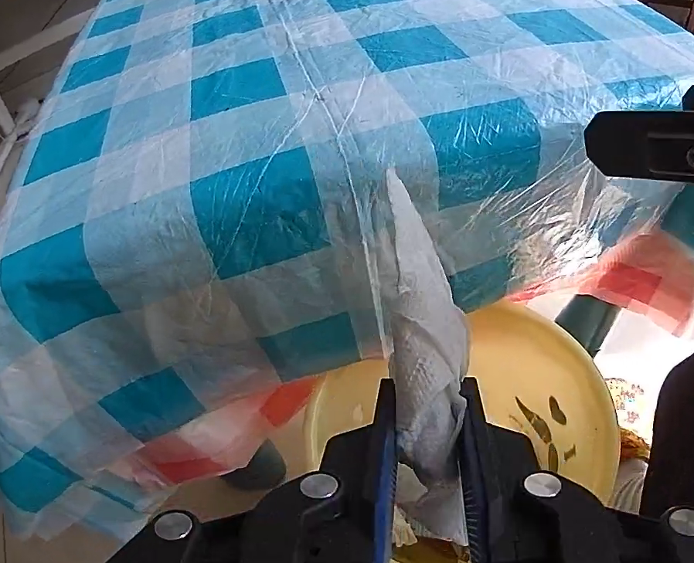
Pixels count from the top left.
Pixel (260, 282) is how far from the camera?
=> 0.226 meters
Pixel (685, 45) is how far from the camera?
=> 0.248 meters
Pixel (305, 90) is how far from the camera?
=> 0.242 meters
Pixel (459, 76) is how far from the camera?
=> 0.235 meters
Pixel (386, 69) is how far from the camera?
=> 0.249 meters
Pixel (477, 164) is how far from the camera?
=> 0.209 meters
